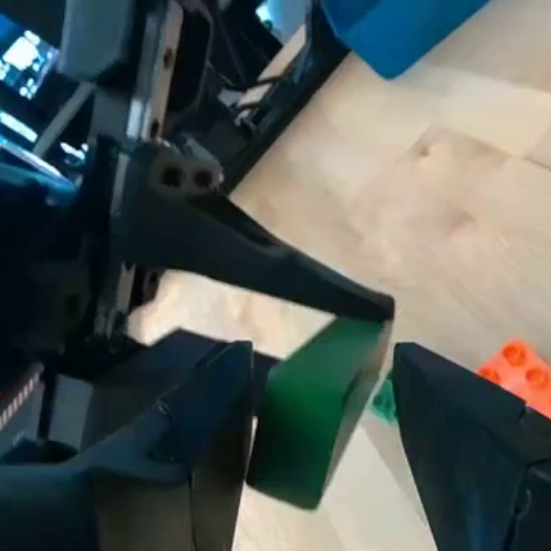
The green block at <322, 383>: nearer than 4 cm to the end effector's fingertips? yes
